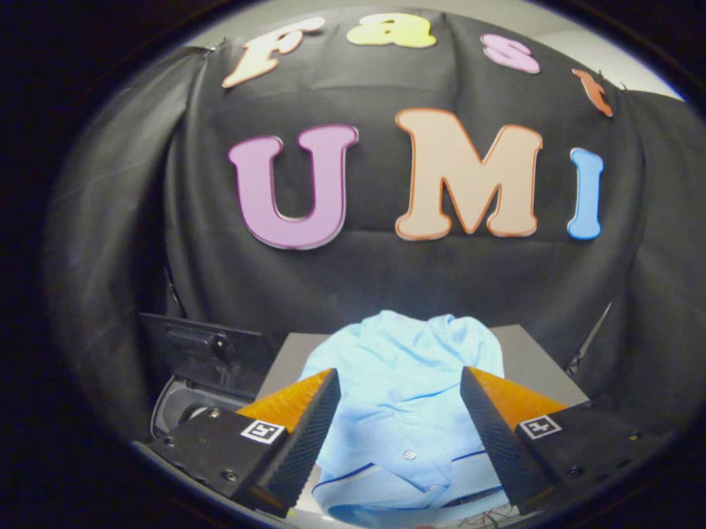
Estimate how far from the lens the black cloth wall located at <399, 279> is. I'd estimate 54.3 centimeters.
the point at <251, 208> further than 100 centimeters from cam nope
How far off is the point at <601, 268> from whoever took this picture? Close to 44.5 centimeters.
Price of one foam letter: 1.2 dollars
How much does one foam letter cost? One foam letter costs 1.2 dollars.
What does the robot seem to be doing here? It seems to be handling or getting ready to pick up a piece of clothing.
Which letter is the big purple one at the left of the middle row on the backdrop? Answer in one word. U
Estimate the true distance between the point at <608, 285> and the point at <578, 206>. Around 36.2 centimeters, point to point.
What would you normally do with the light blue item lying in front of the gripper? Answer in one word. Wear
